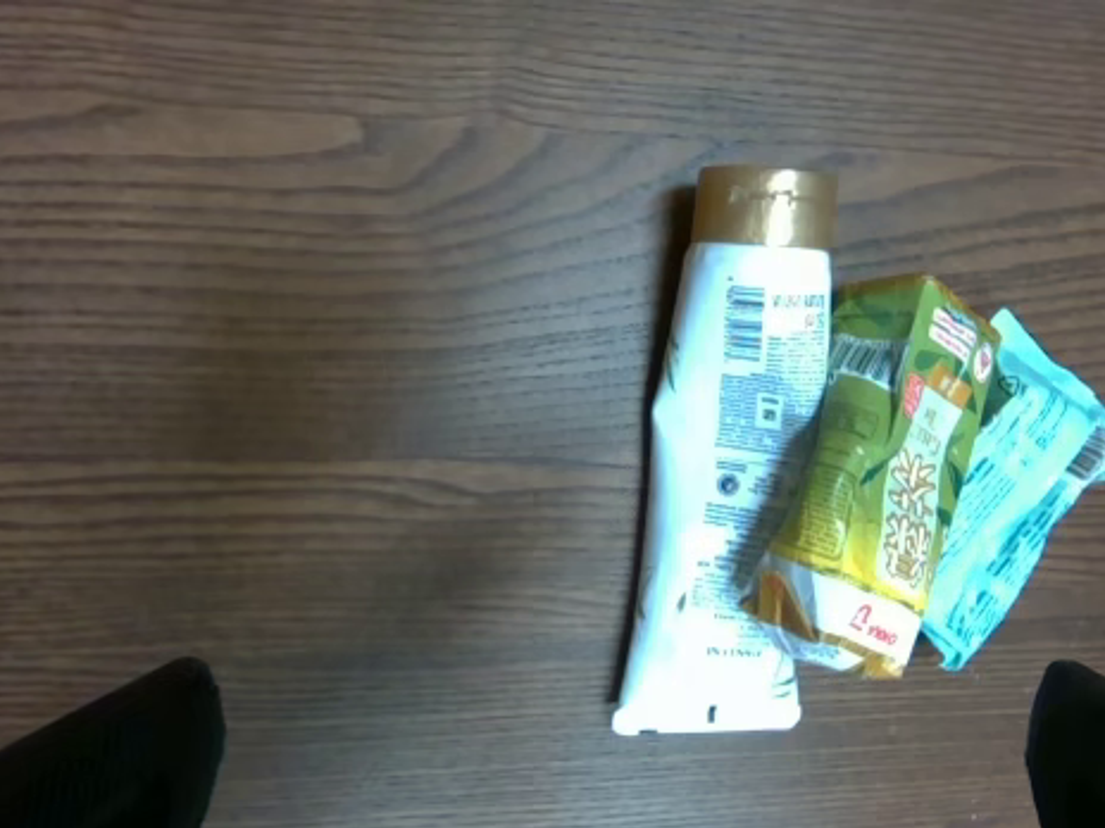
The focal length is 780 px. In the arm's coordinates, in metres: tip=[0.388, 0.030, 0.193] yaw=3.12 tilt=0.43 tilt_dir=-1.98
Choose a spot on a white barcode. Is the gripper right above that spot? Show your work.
White barcode: pixel (744, 296)
Spot straight below the gripper: (517, 490)
Offset right in the image ≈ 0.072 m
Offset up in the image ≈ 0.070 m
Image right, in the arm's axes = (cos(yaw), sin(yaw)) = (cos(3.12), sin(3.12)) = (-1.000, 0.022)
Image up, in the arm's axes = (-sin(yaw), cos(yaw)) = (-0.022, -1.000)
Move = offset right × image right + offset up × image up = 0.072 × (-1.000, 0.022) + 0.070 × (-0.022, -1.000) = (-0.074, -0.068) m
New position = tip + move = (0.388, 0.030) + (-0.074, -0.068) = (0.314, -0.038) m
Distance to move = √((-0.074)² + (-0.068)²) = 0.100 m
Lined up (within 0.02 m)? 0.100 ≥ 0.02, so no
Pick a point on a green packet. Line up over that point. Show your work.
Green packet: pixel (851, 560)
Spot straight below the gripper: (517, 490)
Offset right in the image ≈ 0.100 m
Offset up in the image ≈ -0.015 m
Image right, in the arm's axes = (cos(yaw), sin(yaw)) = (cos(3.12), sin(3.12)) = (-1.000, 0.022)
Image up, in the arm's axes = (-sin(yaw), cos(yaw)) = (-0.022, -1.000)
Move = offset right × image right + offset up × image up = 0.100 × (-1.000, 0.022) + (-0.015) × (-0.022, -1.000) = (-0.100, 0.017) m
New position = tip + move = (0.388, 0.030) + (-0.100, 0.017) = (0.288, 0.047) m
Distance to move = √((-0.100)² + 0.017²) = 0.101 m
Already lined up (within 0.02 m)? 0.101 ≥ 0.02, so no
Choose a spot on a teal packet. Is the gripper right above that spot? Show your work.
Teal packet: pixel (1051, 443)
Spot straight below the gripper: (517, 490)
Offset right in the image ≈ 0.200 m
Offset up in the image ≈ 0.020 m
Image right, in the arm's axes = (cos(yaw), sin(yaw)) = (cos(3.12), sin(3.12)) = (-1.000, 0.022)
Image up, in the arm's axes = (-sin(yaw), cos(yaw)) = (-0.022, -1.000)
Move = offset right × image right + offset up × image up = 0.200 × (-1.000, 0.022) + 0.020 × (-0.022, -1.000) = (-0.200, -0.016) m
New position = tip + move = (0.388, 0.030) + (-0.200, -0.016) = (0.188, 0.014) m
Distance to move = √((-0.200)² + (-0.016)²) = 0.201 m
Lined up (within 0.02 m)? 0.201 ≥ 0.02, so no
